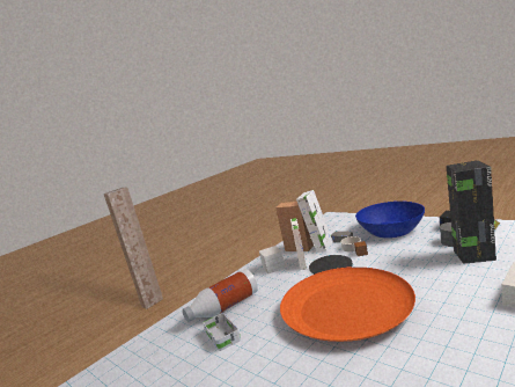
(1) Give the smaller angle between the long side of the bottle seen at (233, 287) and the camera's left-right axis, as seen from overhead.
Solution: 36°
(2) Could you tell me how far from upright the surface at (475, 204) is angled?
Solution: 0°
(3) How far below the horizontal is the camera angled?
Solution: 13°
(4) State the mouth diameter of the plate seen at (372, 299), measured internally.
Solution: 25.0 cm
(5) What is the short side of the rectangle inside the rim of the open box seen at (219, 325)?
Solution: 4.3 cm
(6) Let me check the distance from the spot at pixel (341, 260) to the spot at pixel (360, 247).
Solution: 5.5 cm
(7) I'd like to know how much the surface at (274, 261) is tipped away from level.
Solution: 89°
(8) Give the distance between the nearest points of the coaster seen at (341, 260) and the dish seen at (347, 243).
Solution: 2.8 cm
